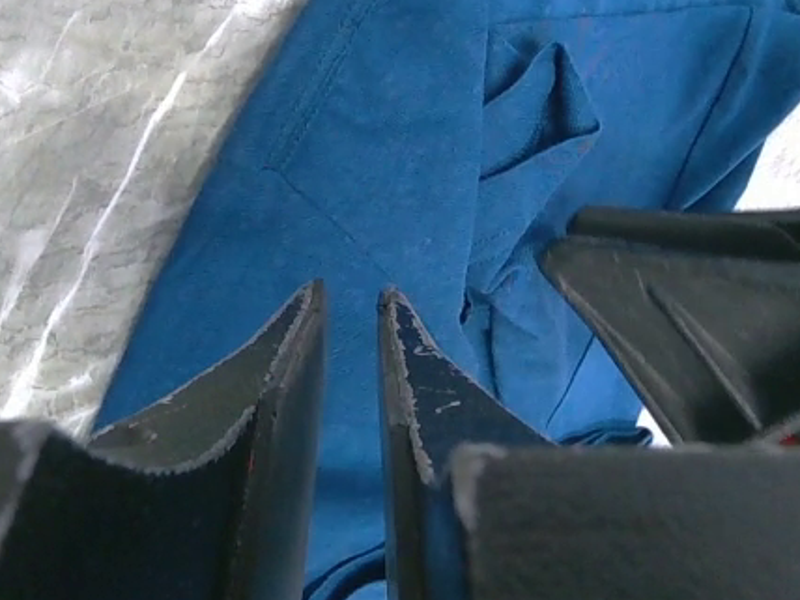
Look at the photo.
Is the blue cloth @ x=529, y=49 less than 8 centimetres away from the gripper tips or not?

no

